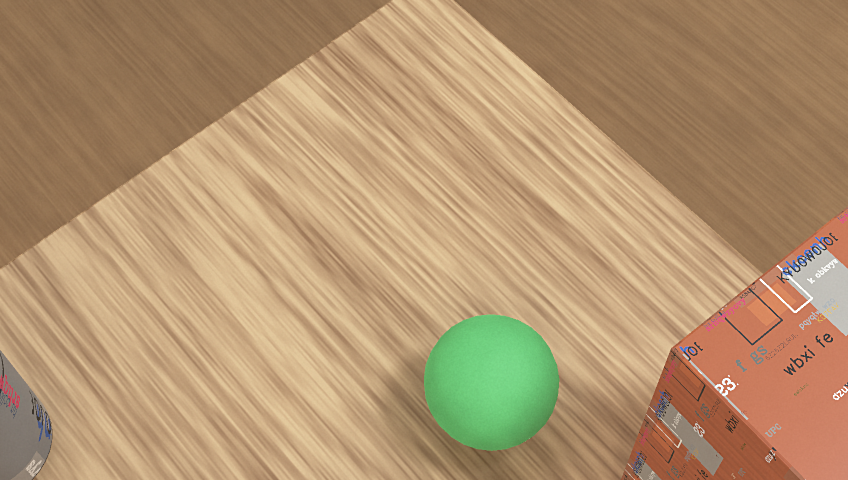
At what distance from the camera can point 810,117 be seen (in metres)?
1.392

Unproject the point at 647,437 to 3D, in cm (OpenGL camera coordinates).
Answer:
(7.9, -7.0, -44.2)

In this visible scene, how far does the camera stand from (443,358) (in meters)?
0.511

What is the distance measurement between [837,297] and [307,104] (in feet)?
1.045

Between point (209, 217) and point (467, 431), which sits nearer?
point (467, 431)

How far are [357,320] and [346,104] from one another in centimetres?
12.0

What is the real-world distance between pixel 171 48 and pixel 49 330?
36.50 inches

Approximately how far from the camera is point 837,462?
1.188 feet

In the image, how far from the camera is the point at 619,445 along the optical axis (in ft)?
1.779

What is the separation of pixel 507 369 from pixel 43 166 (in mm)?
998

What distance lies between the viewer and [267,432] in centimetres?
54.8

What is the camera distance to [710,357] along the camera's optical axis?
0.378m

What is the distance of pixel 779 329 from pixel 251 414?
0.839ft

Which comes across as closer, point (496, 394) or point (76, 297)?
point (496, 394)

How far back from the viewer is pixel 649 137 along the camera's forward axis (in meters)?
1.383

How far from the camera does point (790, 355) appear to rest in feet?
1.241

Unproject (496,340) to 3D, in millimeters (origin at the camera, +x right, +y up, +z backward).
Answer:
(29, -41, -506)

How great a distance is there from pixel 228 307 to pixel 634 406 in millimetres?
189

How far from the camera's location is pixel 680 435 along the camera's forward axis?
41.6 cm

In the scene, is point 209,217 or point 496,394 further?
point 209,217

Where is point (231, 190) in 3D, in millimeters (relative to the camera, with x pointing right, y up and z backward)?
(-93, 24, -608)
